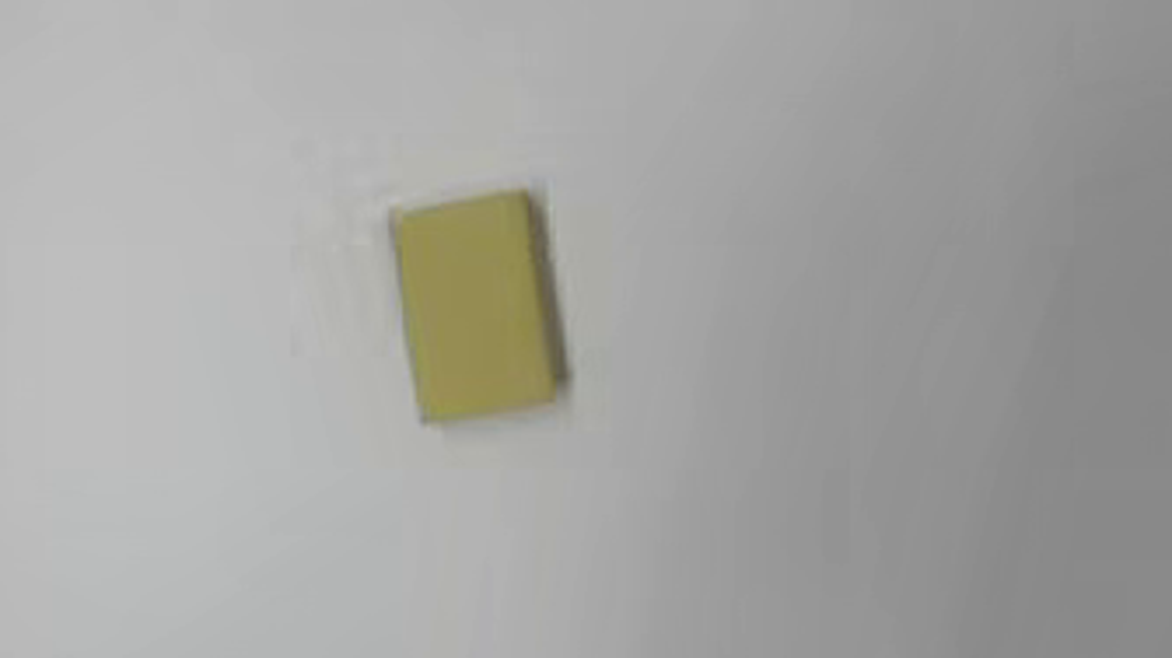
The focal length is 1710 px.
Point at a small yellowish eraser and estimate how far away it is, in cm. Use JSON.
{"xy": [467, 253], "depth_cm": 24.4}
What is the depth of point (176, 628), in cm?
27.4
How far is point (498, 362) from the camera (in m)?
0.248
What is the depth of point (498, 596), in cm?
26.8
